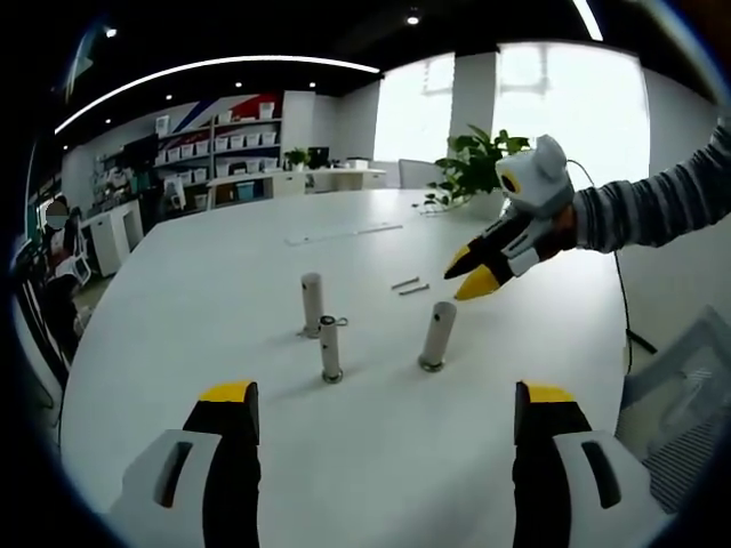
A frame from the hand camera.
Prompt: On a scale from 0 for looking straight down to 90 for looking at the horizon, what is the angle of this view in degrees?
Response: 63 deg.

